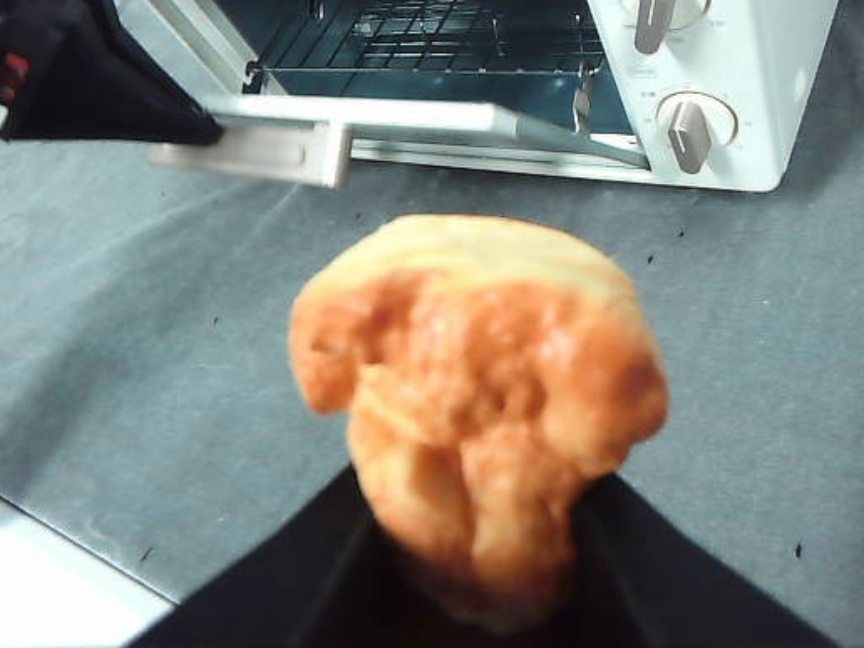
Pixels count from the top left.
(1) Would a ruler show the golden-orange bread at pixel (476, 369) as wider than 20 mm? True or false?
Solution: True.
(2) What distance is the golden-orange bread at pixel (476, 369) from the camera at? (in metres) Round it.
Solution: 0.08 m.
